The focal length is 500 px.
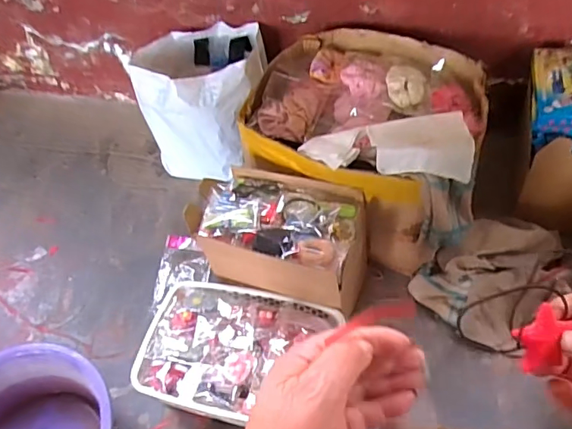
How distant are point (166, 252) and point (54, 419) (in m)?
0.339

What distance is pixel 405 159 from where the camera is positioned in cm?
69.3

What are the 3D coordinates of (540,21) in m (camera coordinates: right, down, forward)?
(0.462, -0.351, 0.899)

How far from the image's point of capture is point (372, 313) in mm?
893

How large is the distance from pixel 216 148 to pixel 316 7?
13.49 inches

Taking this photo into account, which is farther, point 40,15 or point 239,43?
point 40,15

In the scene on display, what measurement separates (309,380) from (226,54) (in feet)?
3.001

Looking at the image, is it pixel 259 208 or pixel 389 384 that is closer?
pixel 389 384

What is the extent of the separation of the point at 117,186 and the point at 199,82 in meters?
0.346

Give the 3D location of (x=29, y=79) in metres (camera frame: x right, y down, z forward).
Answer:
(-0.672, -0.354, 1.301)

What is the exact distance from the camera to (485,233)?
85.6cm

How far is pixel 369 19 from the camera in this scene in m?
0.961

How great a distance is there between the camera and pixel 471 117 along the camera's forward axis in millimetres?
779

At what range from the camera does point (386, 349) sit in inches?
11.94

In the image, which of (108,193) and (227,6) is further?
(108,193)

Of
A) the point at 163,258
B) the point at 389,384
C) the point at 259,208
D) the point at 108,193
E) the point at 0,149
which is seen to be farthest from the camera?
the point at 0,149

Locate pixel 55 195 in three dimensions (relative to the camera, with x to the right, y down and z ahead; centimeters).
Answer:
(-52.6, -4.4, 112.8)

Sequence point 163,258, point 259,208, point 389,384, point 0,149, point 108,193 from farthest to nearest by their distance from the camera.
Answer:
point 0,149 > point 108,193 > point 163,258 > point 259,208 > point 389,384

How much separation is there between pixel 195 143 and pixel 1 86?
67.9 cm

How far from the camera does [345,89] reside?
875 mm

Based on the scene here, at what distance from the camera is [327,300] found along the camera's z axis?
0.738 m

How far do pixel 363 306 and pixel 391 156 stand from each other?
1.077 ft

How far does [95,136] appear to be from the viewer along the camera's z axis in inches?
47.85
